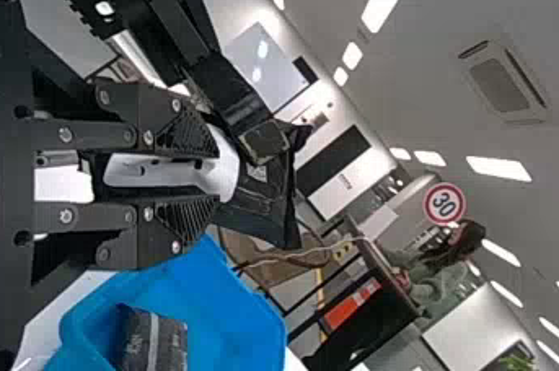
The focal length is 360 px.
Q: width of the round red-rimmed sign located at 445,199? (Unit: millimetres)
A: 428 mm
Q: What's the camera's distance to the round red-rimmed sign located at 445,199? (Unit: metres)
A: 3.856 m
